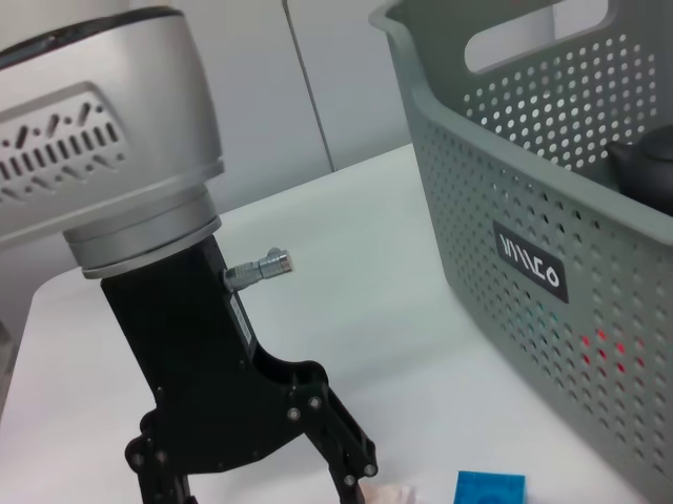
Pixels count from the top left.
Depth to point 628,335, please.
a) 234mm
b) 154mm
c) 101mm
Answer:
a
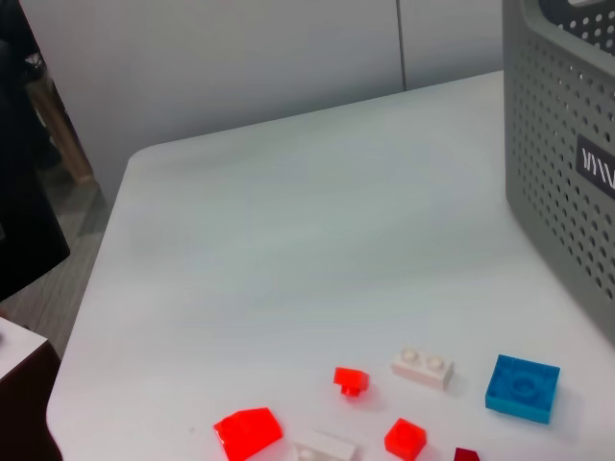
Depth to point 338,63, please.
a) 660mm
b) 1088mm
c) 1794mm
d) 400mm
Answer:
a
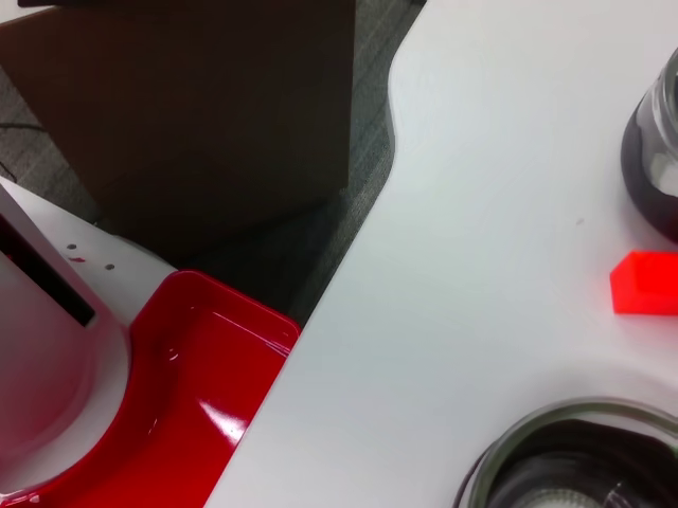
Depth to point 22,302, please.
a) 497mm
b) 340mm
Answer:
a
